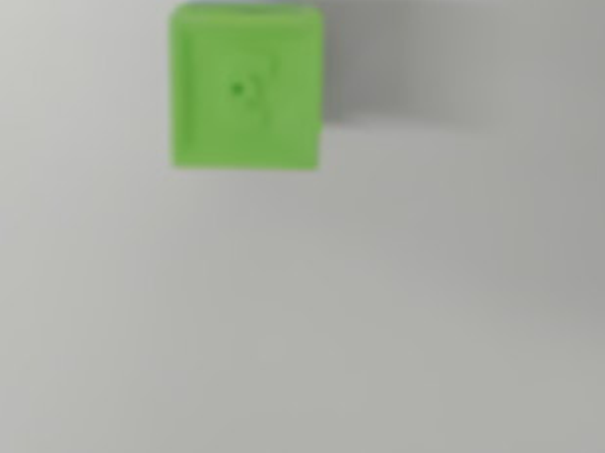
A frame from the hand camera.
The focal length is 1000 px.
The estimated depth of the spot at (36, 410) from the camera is 0.499 m.
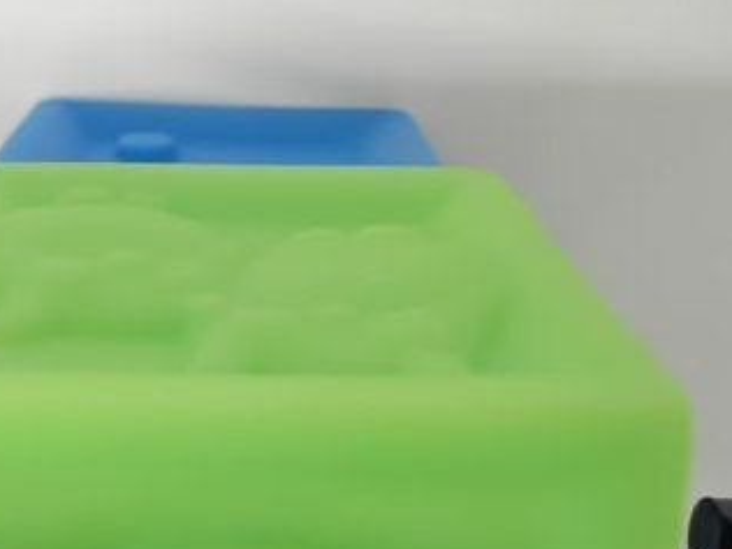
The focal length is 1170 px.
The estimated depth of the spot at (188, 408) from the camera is 0.068 m.
